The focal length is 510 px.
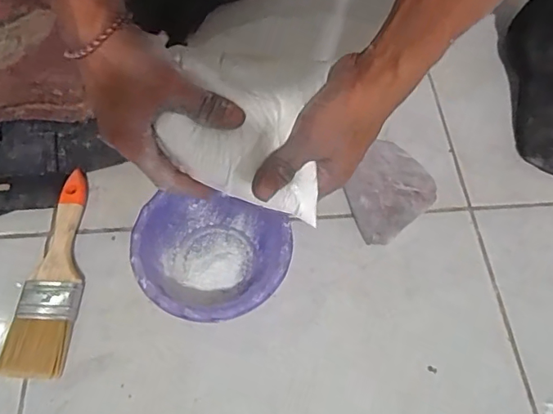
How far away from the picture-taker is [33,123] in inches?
19.53

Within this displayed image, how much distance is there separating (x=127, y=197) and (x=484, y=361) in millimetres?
352

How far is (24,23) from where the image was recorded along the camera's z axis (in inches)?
21.79

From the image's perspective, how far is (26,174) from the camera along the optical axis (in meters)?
0.475

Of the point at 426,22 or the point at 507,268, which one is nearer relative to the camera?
the point at 426,22

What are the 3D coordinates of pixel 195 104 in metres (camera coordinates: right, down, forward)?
(-0.053, -0.067, 0.327)

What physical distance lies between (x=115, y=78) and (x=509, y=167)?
0.407 meters

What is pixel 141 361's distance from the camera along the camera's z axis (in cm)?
42.5

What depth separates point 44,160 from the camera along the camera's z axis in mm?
482

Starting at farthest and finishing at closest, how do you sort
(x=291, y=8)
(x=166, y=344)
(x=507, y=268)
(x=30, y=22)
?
(x=291, y=8) → (x=30, y=22) → (x=507, y=268) → (x=166, y=344)

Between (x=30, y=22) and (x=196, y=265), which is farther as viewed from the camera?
(x=30, y=22)

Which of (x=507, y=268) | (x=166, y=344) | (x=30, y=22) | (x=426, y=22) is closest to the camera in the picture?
(x=426, y=22)

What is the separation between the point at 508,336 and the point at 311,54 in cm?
36.7

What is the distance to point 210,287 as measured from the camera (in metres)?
0.455

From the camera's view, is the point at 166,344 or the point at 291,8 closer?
the point at 166,344

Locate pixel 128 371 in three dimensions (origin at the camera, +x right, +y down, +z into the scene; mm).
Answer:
(-120, 133, 421)

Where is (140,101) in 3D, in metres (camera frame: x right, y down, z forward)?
(-0.087, -0.068, 0.319)

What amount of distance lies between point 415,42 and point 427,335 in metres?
0.258

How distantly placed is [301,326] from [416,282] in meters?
0.113

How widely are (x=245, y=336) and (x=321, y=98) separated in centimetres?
21.7

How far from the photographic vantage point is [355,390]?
0.423m

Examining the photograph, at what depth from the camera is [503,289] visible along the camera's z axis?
0.466 meters

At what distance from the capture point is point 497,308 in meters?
0.458
